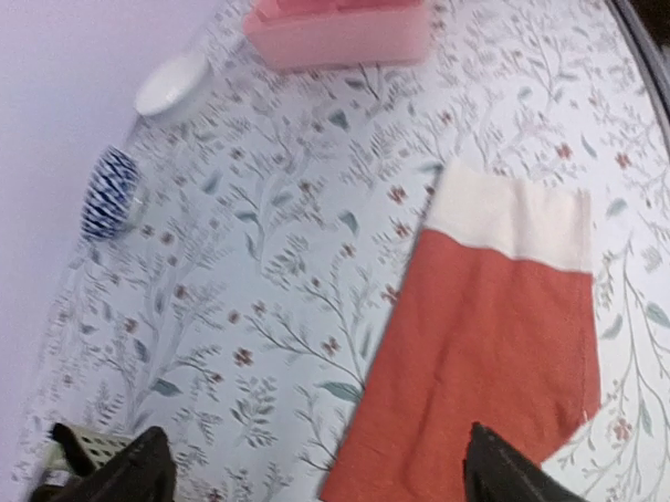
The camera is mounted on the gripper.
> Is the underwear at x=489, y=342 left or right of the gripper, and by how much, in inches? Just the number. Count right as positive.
+4.9
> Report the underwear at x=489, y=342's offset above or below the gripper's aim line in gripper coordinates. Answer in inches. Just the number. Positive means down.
+2.9
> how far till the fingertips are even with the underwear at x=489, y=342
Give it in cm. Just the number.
13.8
